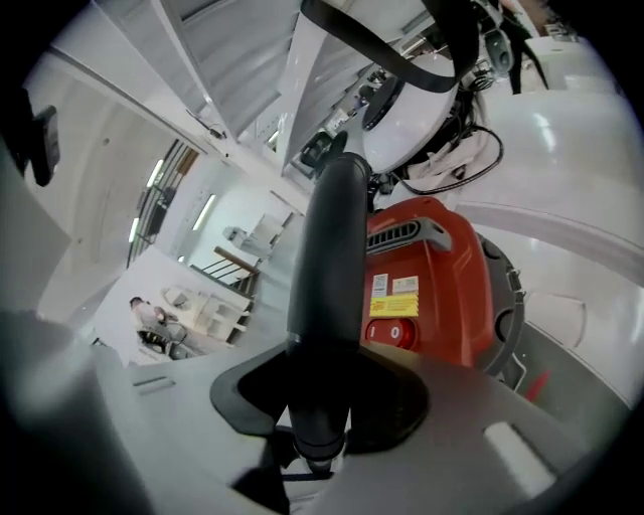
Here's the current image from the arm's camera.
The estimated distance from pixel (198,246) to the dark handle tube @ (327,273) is 4.8m.
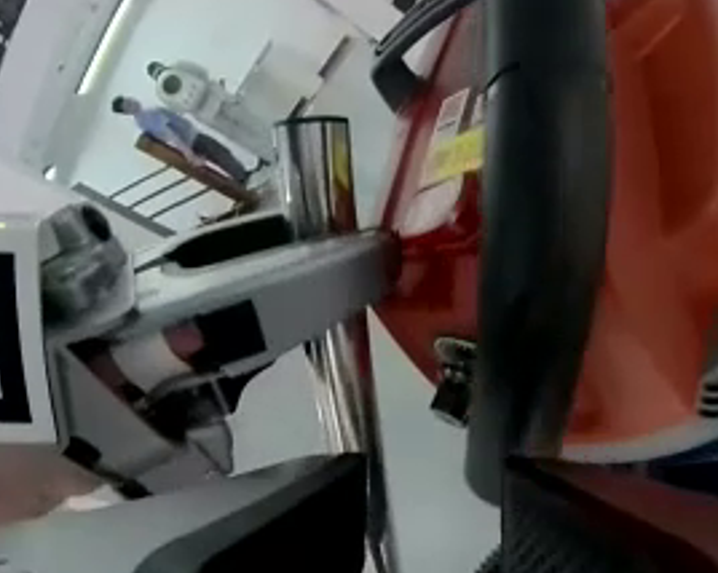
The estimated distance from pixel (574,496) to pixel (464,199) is 0.1m.
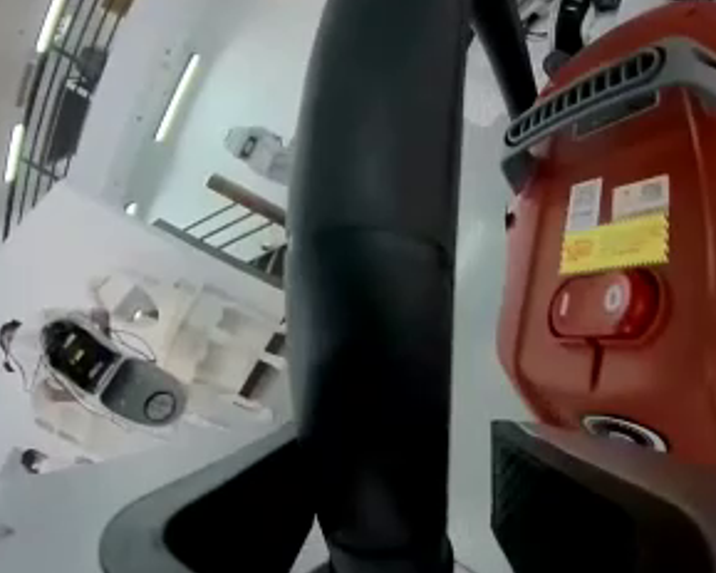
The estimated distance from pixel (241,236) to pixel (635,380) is 4.3m.
